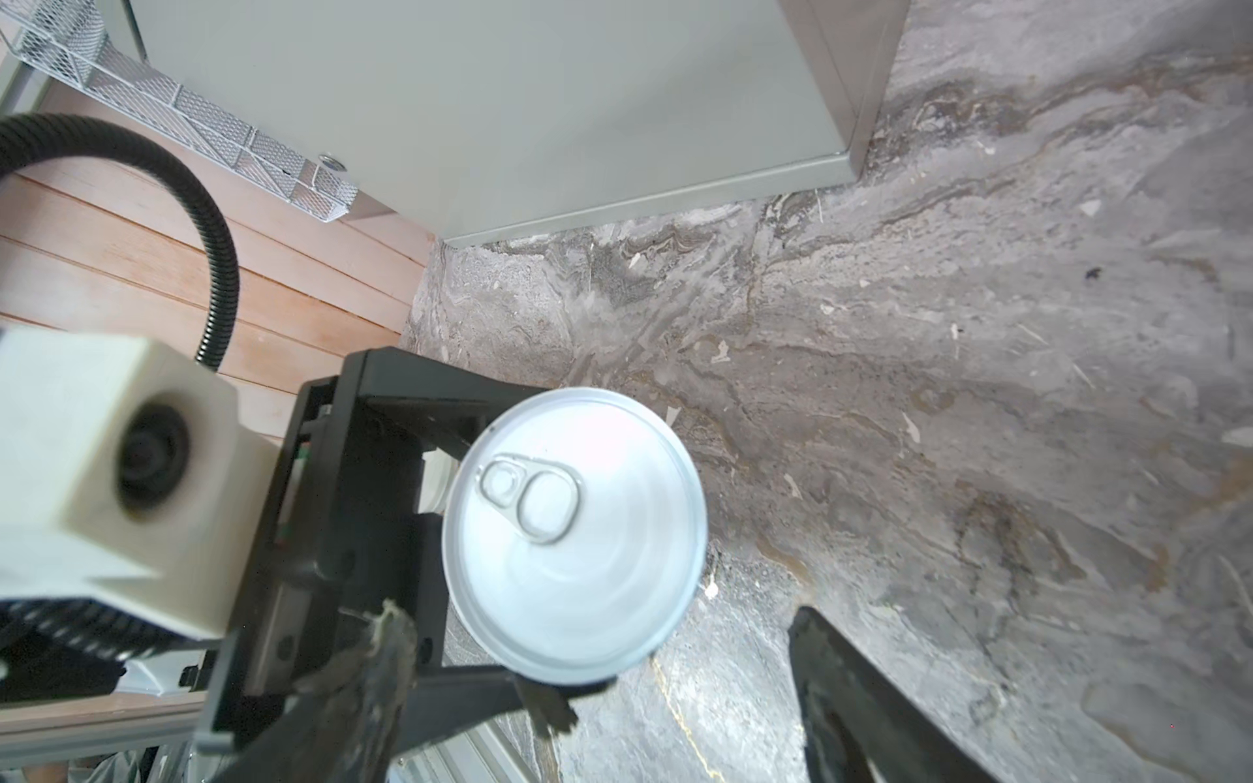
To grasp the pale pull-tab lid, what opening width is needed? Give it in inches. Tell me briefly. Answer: Somewhere near 2.9 inches.
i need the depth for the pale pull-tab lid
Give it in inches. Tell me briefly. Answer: 4.9 inches.
